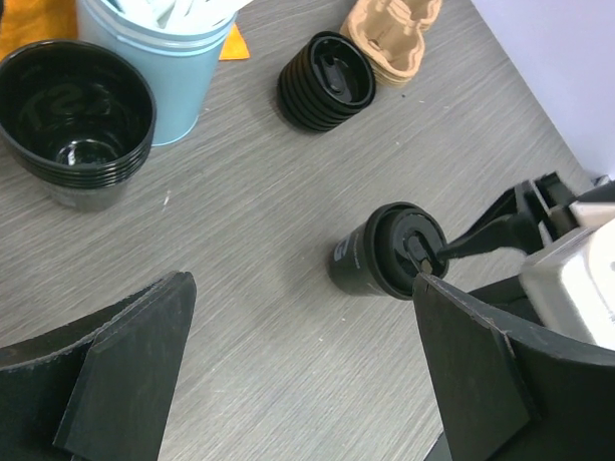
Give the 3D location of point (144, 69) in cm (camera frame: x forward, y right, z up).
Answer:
(27.3, -11.3, 11.2)

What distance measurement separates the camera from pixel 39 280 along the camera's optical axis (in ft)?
1.016

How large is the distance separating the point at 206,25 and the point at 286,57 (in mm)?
221

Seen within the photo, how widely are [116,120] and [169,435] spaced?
254 millimetres

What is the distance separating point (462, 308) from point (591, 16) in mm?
771

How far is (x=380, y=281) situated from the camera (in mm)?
333

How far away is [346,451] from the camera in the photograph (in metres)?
0.380

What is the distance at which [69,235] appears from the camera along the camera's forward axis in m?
0.327

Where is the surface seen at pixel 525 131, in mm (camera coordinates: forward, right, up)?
(672, 376, 171)

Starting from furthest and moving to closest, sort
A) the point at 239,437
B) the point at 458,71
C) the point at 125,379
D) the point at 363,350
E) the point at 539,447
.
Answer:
the point at 458,71 → the point at 363,350 → the point at 239,437 → the point at 125,379 → the point at 539,447

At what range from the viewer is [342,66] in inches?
17.12

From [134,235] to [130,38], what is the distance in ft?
0.547

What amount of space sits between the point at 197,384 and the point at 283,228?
0.559ft

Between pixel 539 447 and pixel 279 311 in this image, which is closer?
pixel 539 447

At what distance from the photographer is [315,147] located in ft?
1.522

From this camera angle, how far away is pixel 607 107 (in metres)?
0.689

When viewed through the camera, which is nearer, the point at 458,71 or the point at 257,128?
the point at 257,128

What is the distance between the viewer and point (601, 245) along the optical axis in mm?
150

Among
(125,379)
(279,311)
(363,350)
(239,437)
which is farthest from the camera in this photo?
(363,350)

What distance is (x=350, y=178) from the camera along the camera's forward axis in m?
0.475

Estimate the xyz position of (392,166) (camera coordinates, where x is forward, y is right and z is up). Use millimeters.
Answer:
(510, 111, 83)

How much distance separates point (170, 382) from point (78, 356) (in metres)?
0.054

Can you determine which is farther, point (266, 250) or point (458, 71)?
point (458, 71)
